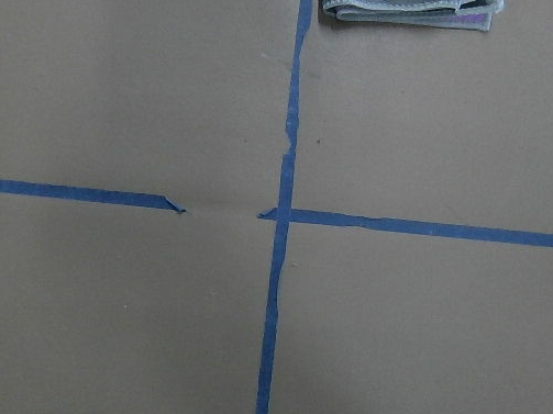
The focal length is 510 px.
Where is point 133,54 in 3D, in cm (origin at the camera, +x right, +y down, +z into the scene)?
(-10.7, -11.5, 37.9)

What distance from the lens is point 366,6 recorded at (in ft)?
1.186

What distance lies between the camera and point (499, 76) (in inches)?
14.96

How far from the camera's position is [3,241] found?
1.248ft

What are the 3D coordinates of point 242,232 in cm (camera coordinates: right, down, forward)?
(-2.5, 1.9, 38.1)

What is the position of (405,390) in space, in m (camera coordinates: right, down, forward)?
(0.096, 0.137, 0.383)

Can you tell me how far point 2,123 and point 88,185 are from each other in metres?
0.079

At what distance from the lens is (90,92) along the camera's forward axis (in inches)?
14.93

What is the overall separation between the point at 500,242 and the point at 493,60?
138mm

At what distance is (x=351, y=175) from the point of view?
1.250 feet

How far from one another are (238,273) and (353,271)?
0.086 m

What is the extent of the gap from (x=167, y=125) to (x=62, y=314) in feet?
0.526

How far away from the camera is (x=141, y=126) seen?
380mm

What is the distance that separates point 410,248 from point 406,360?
84 mm

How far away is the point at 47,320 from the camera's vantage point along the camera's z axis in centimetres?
38.1

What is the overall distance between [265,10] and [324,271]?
20.2cm

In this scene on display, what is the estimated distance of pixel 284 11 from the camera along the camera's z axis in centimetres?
37.9

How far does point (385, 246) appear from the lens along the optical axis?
0.382 meters
